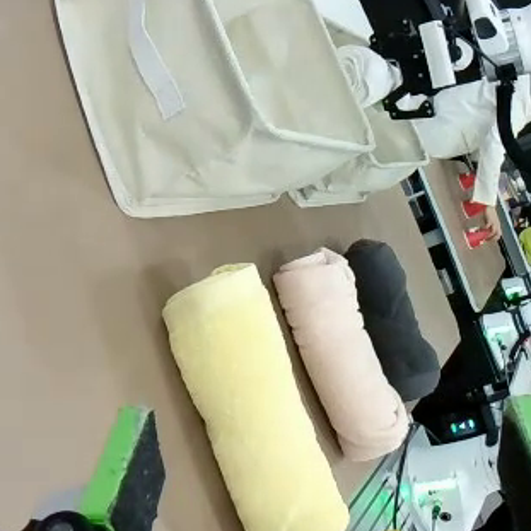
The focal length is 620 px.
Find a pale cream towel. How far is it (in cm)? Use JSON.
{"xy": [316, 285], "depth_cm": 59.7}
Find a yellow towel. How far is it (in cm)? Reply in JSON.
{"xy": [229, 350], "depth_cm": 42.7}
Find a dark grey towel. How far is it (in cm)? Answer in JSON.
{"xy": [408, 355], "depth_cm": 74.7}
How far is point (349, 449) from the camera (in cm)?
60.7
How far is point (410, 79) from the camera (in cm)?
76.2
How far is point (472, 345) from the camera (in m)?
2.112
